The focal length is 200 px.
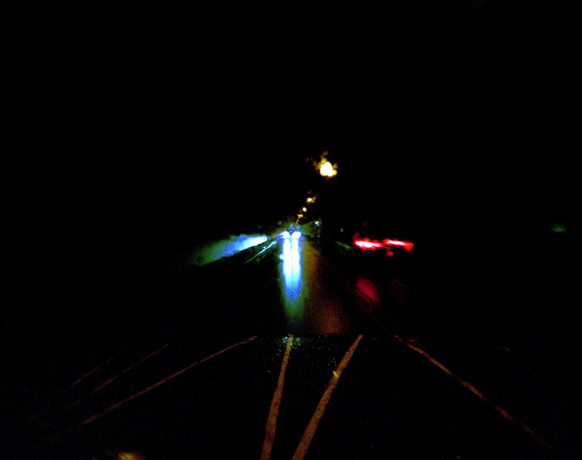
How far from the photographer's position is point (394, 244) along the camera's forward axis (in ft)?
20.2

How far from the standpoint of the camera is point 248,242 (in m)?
16.5

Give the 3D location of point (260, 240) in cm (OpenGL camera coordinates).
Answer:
(-345, -94, -2243)

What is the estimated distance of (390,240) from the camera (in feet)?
20.9

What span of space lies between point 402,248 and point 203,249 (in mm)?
7152

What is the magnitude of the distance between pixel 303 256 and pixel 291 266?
3.39 m

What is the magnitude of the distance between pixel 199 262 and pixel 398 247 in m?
6.96

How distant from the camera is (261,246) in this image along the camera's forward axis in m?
18.5

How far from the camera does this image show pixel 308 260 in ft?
36.2

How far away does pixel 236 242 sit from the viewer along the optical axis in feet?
42.7

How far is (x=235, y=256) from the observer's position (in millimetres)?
12185

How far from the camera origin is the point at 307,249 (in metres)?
17.0

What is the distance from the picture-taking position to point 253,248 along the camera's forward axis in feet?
54.8

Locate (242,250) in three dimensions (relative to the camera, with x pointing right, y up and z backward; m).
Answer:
(-3.42, -1.24, -14.04)

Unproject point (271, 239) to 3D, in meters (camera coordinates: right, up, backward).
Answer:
(-3.25, -1.16, -31.80)
